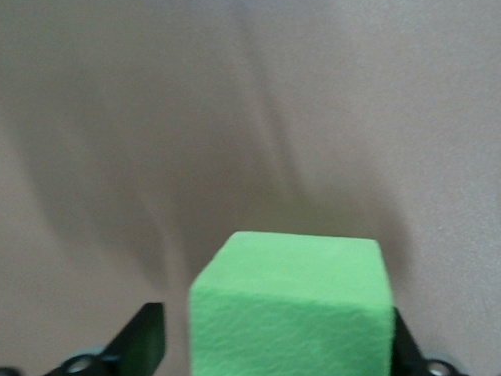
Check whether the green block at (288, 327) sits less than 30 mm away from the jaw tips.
No
